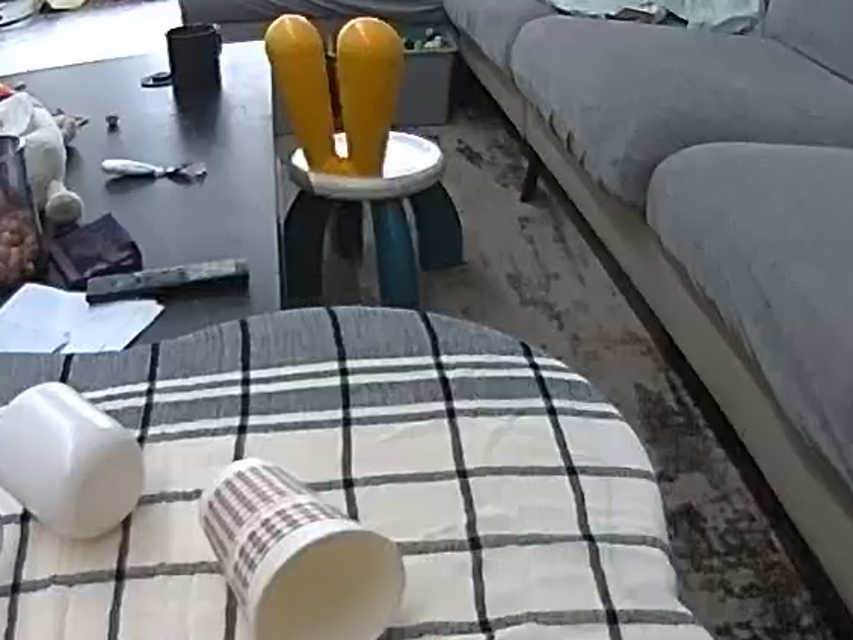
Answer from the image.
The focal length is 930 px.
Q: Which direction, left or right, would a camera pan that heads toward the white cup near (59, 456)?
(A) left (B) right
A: (A)
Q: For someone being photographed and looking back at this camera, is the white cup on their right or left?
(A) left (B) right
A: (B)
